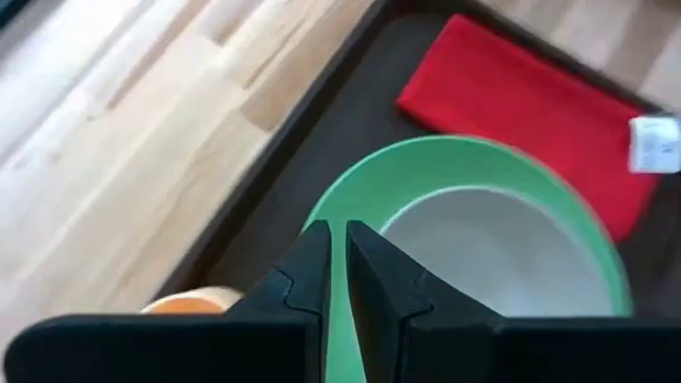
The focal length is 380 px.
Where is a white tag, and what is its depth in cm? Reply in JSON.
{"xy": [655, 135], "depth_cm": 32.8}
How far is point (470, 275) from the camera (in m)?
0.31
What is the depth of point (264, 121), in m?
0.35
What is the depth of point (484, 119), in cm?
34.8
